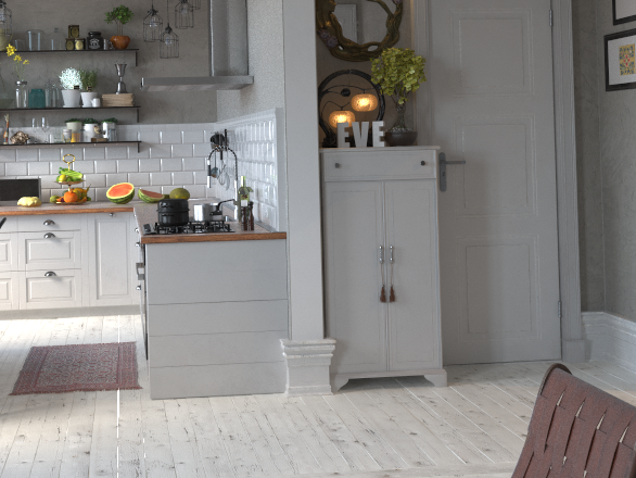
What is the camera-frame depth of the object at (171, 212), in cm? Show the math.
Opposite edges: (157, 211), (189, 211)
Real size across the view ≈ 17.8 cm
Size in pixels = 189 − 157 = 32 px
Focal length ≈ 960 px
Depth = focal length × real size / size in pixels = 960 × 17.8 / 32 = 534.0 cm
